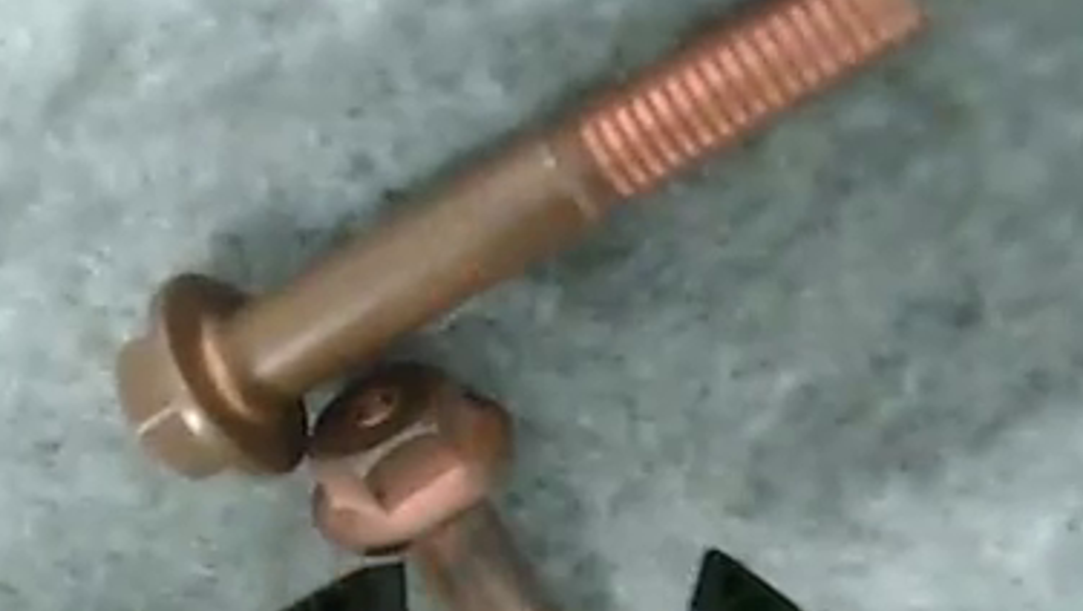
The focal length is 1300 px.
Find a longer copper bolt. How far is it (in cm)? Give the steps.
Location: (220, 376)
Opposite edges: (134, 422), (915, 33)
Size in pixels = sqrt((915 - 134)**2 + (422 - 33)**2) = 873 px
Actual size ~ 7.3 cm
Distance from the camera = focal length * actual size / size in pixels = 1300 * 7.3 / 873 = 10.9 cm
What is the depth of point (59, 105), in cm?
11.9
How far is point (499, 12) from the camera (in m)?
0.109
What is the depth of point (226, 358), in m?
0.117
